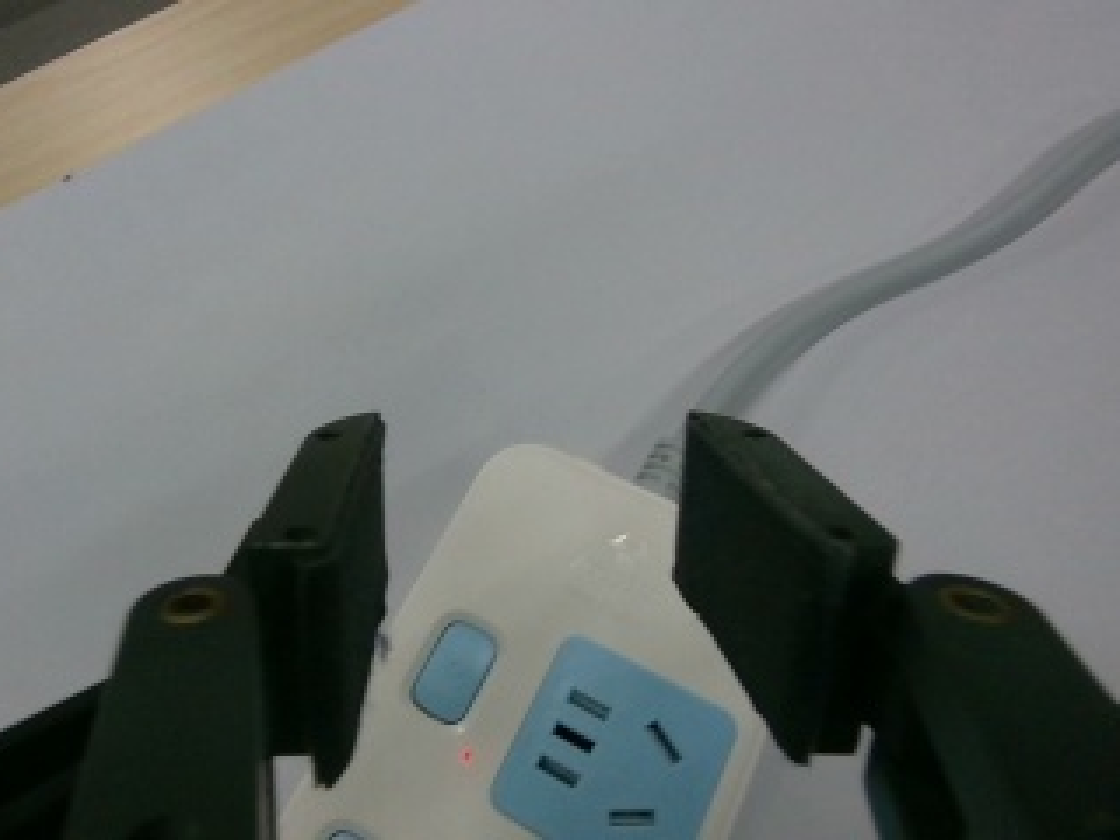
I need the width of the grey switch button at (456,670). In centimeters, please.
1.1 cm.
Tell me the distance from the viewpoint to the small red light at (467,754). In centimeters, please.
13.7 cm.
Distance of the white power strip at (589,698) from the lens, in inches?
5.5 in.
